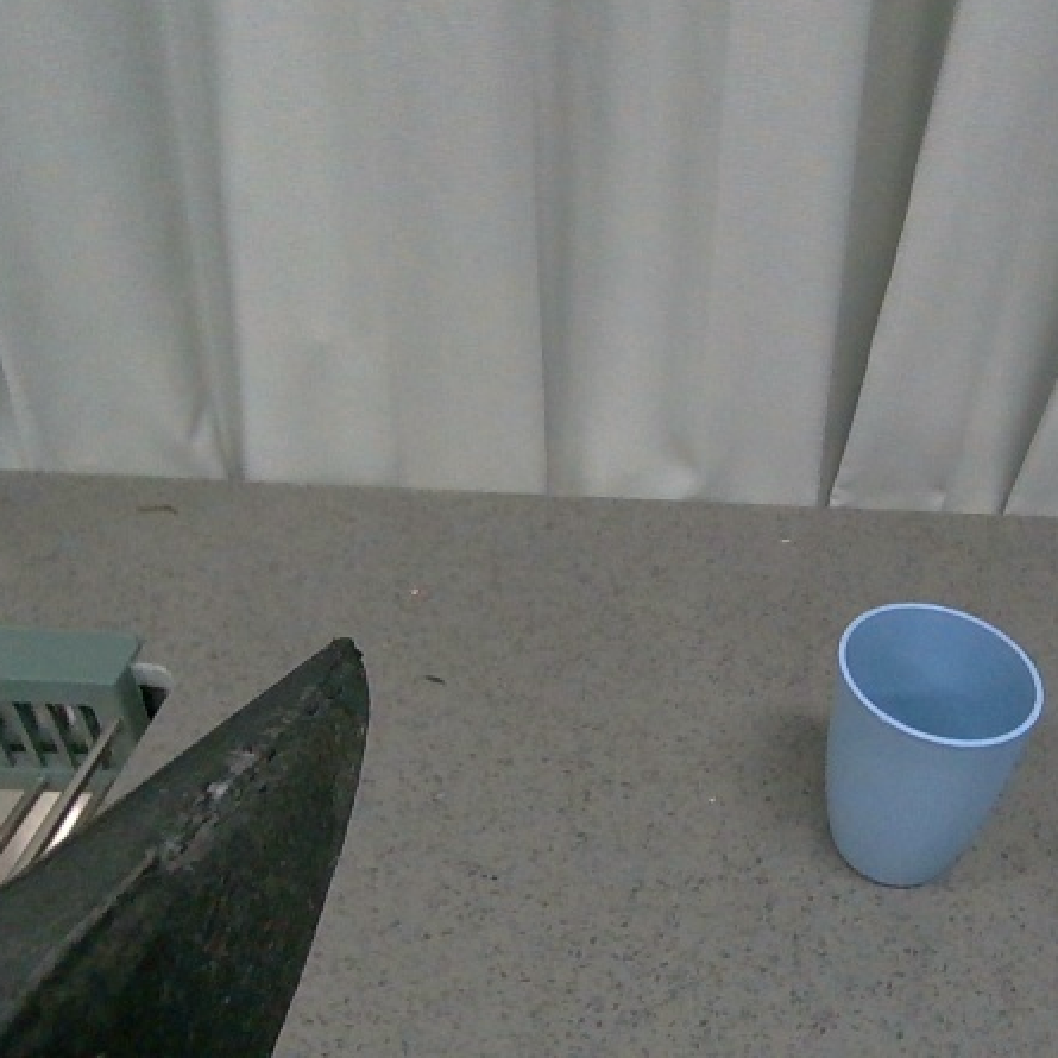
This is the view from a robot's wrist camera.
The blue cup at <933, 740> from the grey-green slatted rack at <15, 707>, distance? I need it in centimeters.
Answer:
45.4 cm
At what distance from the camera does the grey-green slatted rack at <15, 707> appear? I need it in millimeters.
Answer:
483 mm
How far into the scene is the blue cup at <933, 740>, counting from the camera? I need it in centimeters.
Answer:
33.8 cm
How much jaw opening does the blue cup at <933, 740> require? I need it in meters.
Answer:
0.074 m
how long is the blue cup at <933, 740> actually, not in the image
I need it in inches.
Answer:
4.6 in
